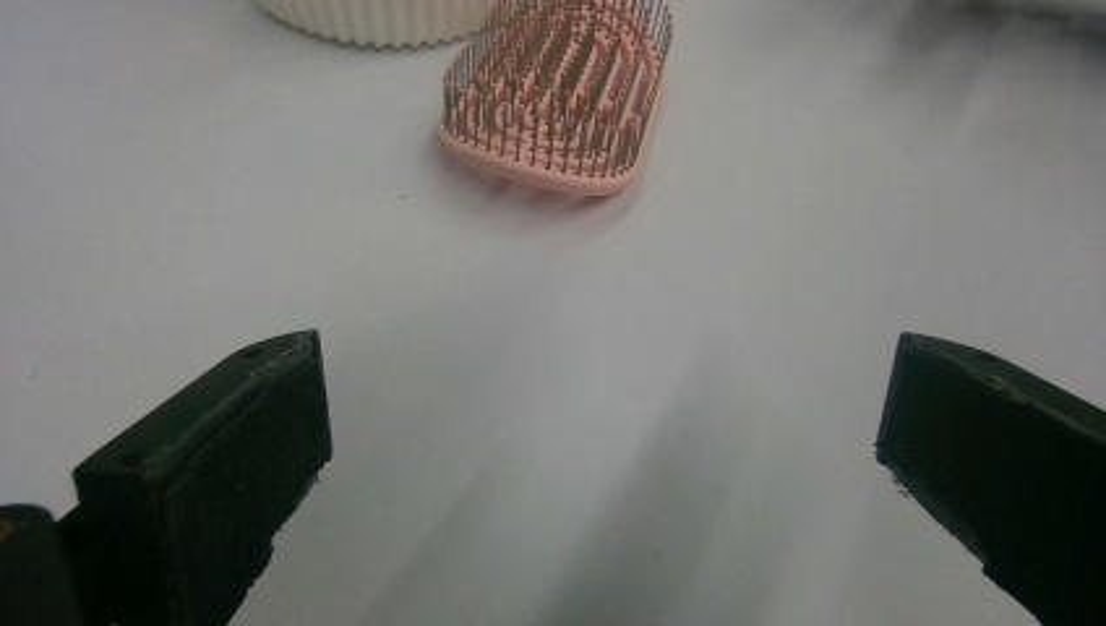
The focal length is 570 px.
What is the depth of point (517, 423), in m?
0.148
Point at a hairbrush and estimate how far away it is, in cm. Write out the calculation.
Pixel: (554, 74)
Edges: (452, 64), (654, 104)
Size in pixels = √((654 - 452)² + (104 - 64)²) = 206 px
Actual size ≈ 8.2 cm
Distance = focal length · actual size / size in pixels = 570 · 8.2 / 206 = 22.7 cm
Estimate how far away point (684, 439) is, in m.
0.151
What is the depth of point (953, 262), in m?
0.203
